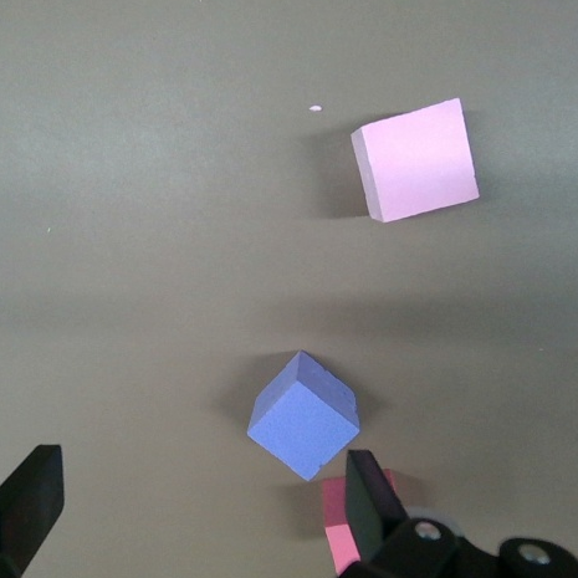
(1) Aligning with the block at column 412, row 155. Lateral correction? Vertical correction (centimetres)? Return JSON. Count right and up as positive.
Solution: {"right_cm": 11.9, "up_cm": 13.4}
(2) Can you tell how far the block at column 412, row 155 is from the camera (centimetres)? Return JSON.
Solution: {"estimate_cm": 29.5}
